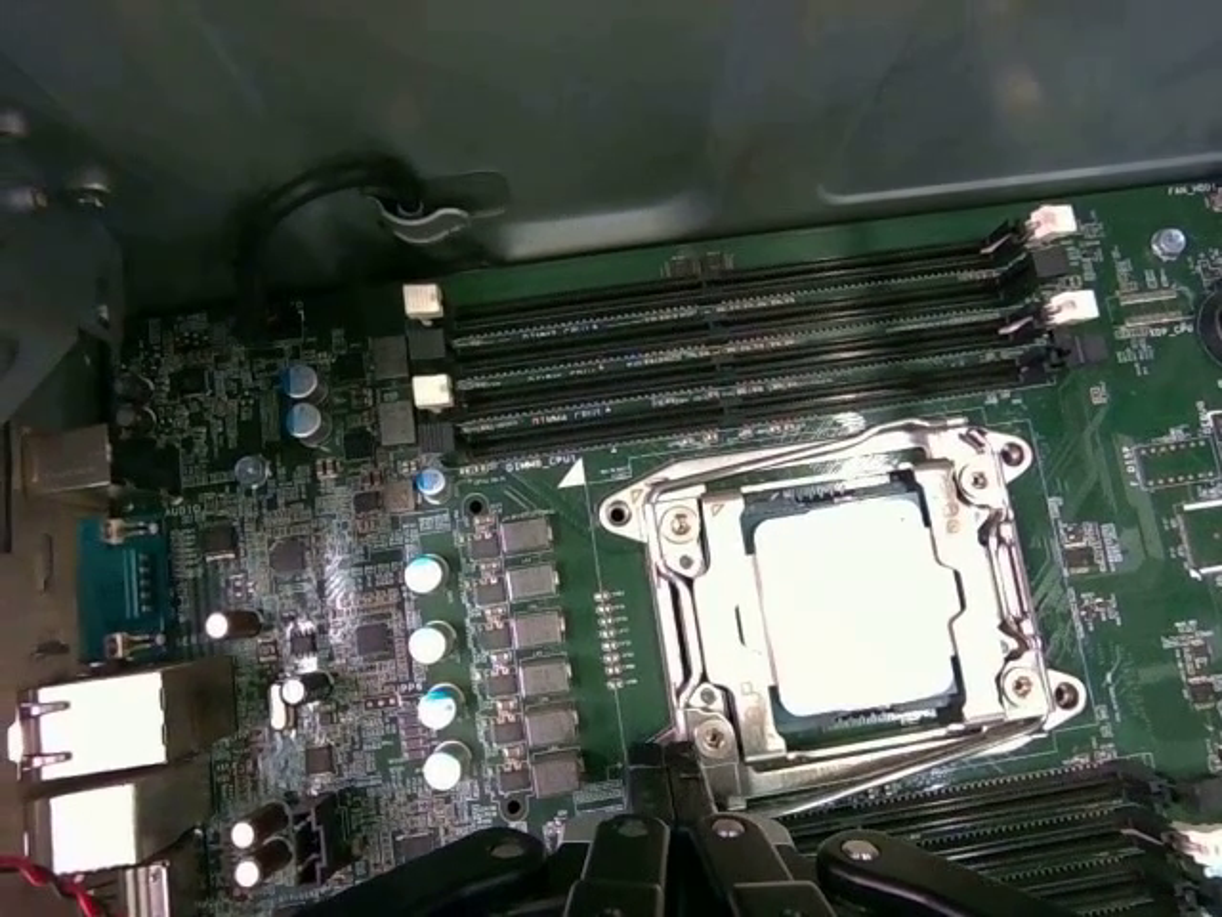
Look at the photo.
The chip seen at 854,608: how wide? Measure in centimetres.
About 4.4 centimetres.
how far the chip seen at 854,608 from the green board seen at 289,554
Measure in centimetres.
About 12.6 centimetres.
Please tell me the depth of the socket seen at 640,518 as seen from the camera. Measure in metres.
About 0.172 metres.
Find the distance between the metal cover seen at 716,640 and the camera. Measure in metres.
About 0.165 metres.
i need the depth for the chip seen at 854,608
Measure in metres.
About 0.164 metres.
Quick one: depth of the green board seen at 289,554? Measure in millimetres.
About 169 millimetres.
